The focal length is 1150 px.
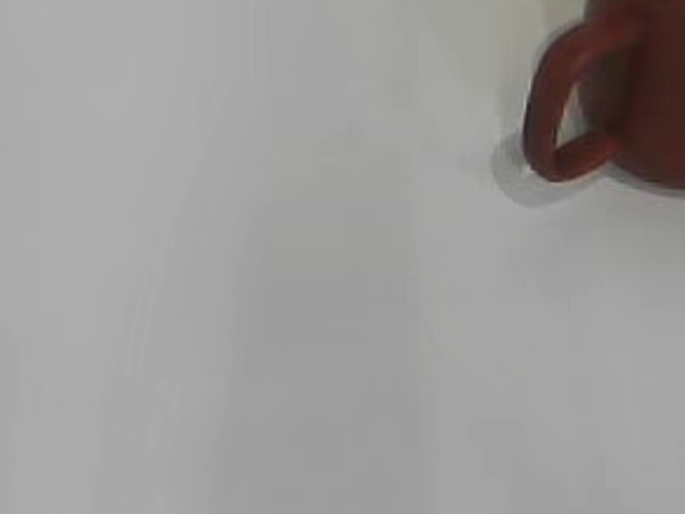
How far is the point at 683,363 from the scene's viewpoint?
34.5cm

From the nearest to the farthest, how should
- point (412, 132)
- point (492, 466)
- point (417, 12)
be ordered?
point (492, 466) → point (412, 132) → point (417, 12)

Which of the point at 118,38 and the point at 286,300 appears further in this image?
the point at 118,38

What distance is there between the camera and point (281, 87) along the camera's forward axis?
46.3 cm

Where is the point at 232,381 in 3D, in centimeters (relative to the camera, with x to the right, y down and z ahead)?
(-3.4, 3.9, 35.9)

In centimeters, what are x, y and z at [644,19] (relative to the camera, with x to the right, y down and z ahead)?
(9.6, -7.6, 36.5)

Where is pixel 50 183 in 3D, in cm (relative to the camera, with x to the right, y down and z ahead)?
(-10.7, -2.7, 43.5)

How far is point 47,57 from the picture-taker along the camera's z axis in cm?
49.0

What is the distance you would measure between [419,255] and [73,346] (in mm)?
117

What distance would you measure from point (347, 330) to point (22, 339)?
0.347 ft

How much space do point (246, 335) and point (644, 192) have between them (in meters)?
0.15

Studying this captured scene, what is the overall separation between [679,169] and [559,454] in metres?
0.12

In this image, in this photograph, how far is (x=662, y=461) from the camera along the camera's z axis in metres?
0.32

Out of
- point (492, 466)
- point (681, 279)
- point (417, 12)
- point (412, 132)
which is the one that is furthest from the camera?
point (417, 12)

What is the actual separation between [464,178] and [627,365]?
0.10m

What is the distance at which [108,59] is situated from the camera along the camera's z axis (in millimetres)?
485

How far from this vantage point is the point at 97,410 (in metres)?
0.36

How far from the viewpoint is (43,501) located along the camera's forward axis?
336 millimetres

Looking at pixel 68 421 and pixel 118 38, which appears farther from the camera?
pixel 118 38

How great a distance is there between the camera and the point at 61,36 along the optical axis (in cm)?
50.0

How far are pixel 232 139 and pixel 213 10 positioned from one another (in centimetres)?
8.7

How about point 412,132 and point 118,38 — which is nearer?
point 412,132

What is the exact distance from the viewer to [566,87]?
1.181 feet
